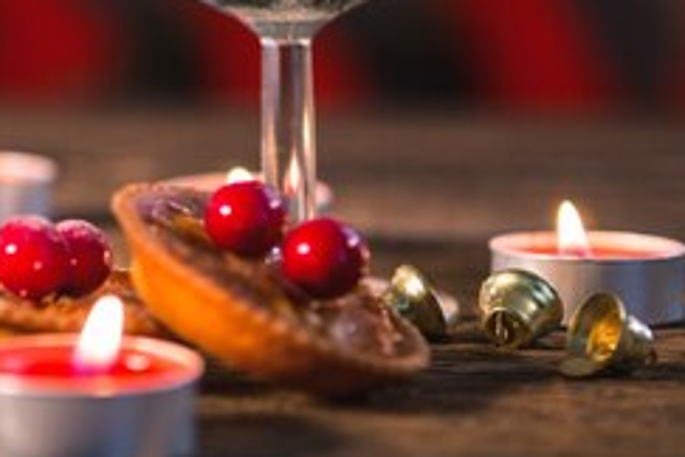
Guess the length of the cluster of red berries seen at 300,246. Use centimeters. Just the number.
3.2
Can you tell how far the lit tea light candle seen at 80,401 is from the camera (centimeters)? Just the number.
56.7
How long would a straight line from the lit tea light candle seen at 80,401 to the cluster of red berries seen at 300,246 be (centimeters)? Just the number.
7.6
